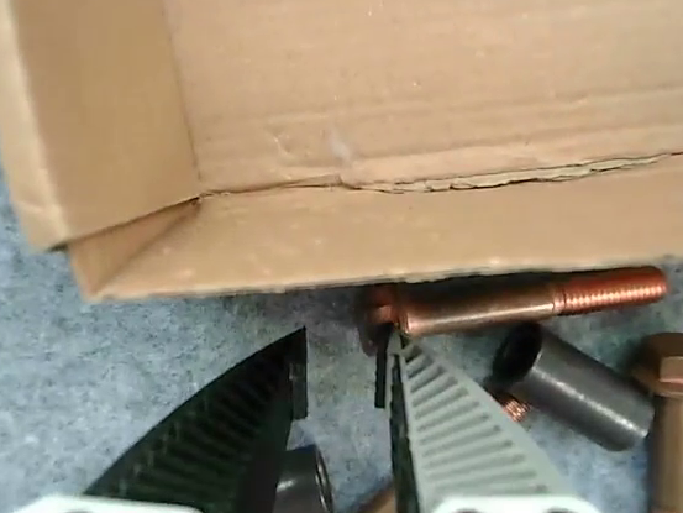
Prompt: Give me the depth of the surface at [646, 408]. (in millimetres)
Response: Around 132 mm

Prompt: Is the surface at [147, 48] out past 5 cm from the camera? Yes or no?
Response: Yes

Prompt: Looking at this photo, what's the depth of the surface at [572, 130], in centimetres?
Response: Around 13.0 cm

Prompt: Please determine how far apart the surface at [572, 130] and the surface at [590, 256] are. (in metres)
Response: Around 0.065 m

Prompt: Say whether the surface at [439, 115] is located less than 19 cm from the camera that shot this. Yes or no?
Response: Yes

